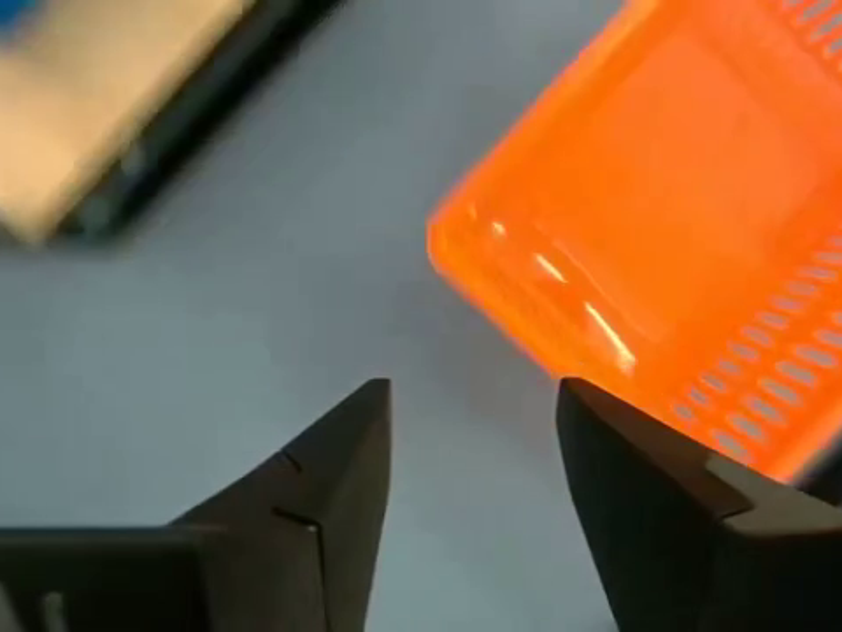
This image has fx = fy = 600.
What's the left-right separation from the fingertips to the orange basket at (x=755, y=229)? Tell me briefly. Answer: About 9.3 cm to the right.
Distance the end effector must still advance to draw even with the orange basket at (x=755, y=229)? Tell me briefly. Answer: About 9.4 cm along the axis.
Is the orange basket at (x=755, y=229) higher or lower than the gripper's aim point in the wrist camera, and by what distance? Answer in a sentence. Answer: It's 1.7 cm up.
